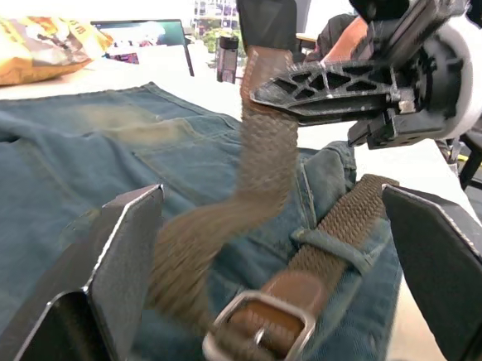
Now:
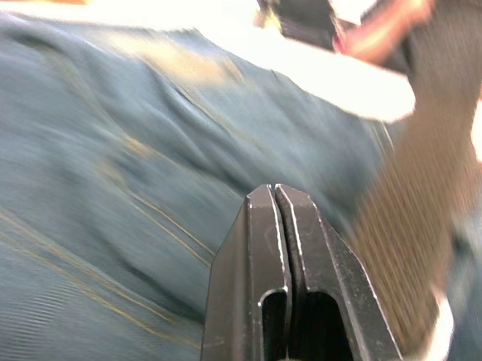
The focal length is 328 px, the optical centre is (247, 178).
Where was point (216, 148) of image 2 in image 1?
[166, 209]
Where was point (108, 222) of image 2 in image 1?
hidden
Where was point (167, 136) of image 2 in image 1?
hidden
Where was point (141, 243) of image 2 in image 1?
hidden
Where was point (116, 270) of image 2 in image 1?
hidden
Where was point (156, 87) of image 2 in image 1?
[116, 158]
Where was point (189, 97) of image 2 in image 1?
[145, 162]
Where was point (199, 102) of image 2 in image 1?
[154, 166]
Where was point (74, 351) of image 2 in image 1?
out of view
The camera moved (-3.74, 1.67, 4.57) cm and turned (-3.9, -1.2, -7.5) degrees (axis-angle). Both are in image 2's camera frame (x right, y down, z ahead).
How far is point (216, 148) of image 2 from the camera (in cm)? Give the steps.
Match in image 1: (166, 209)
Lens distortion: small
With the camera's turn undone = (166, 209) rotated by (3.9, 1.2, 7.5) degrees = (172, 176)
Disparity in x = 172 − 216 = -44 px
Pixels from centre = 172 − 247 = -75 px
Depth = (focal length × move right − pixels from centre × move ahead) ÷ disparity = (328 × (-3.74) − (-75) × 4.57) ÷ (-44) = (-1226.72 − (-342.75)) ÷ (-44) = -883.97 ÷ (-44) = 20.1 cm
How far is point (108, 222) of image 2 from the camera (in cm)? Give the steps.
Match in image 1: hidden, so can't triangulate
Depth ≈ 13.5 cm
